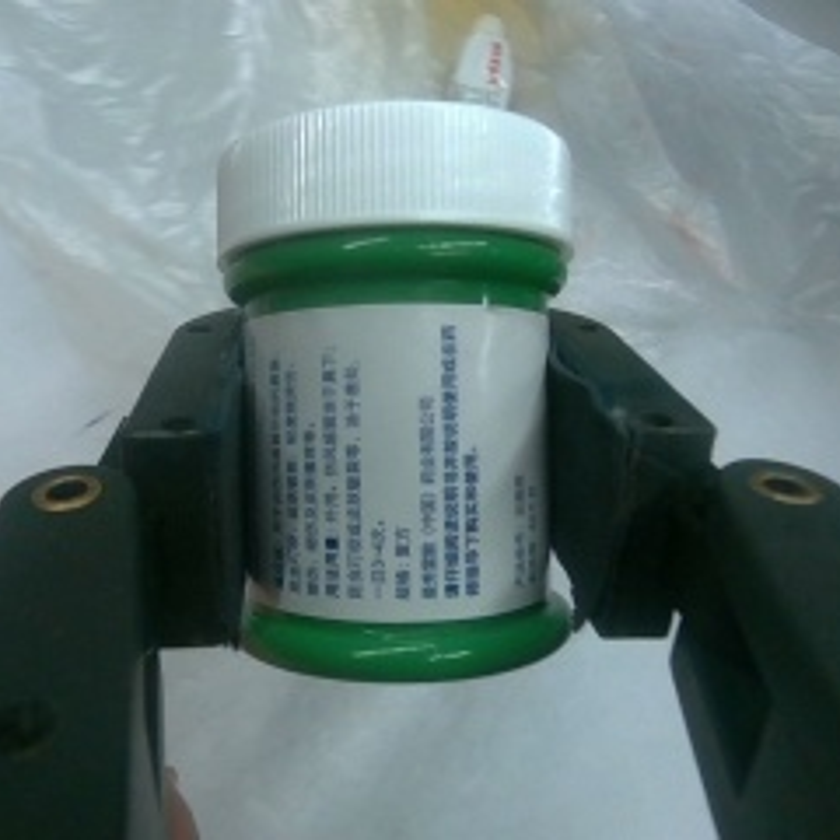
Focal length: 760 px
Prompt: What's the grasp width for the small green jar located at [390, 201] in centimetres? Tell me briefly.
Response: roughly 3.6 centimeters

Prompt: how long is the small green jar located at [390, 201]
In centimetres, please. Tell me briefly.
Response: I'd put the small green jar located at [390, 201] at 6.4 centimeters.

Prompt: Please report the distance between the lens and the small green jar located at [390, 201]. In centimetres, please. Tell me briefly.
Response: It's roughly 8.4 centimeters from the lens.

